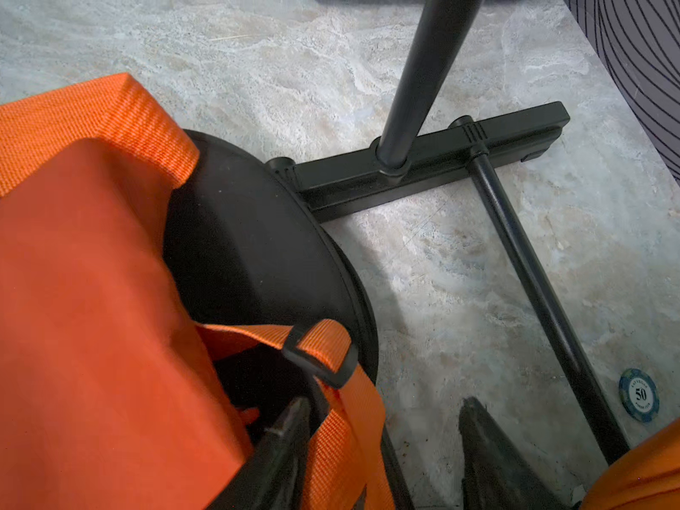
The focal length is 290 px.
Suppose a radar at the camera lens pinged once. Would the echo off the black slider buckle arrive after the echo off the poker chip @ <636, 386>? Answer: no
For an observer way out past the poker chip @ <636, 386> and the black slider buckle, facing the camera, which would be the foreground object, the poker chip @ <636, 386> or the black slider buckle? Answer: the poker chip
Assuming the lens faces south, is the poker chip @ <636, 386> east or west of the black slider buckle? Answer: west
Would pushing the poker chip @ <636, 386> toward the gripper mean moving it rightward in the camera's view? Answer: no
